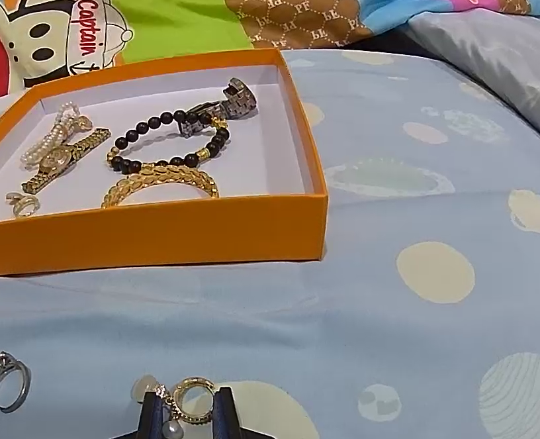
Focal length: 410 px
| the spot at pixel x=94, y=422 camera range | 0.11 m |
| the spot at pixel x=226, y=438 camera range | 0.08 m |
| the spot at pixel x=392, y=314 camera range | 0.15 m |
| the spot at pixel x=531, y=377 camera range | 0.12 m |
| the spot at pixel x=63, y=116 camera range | 0.27 m |
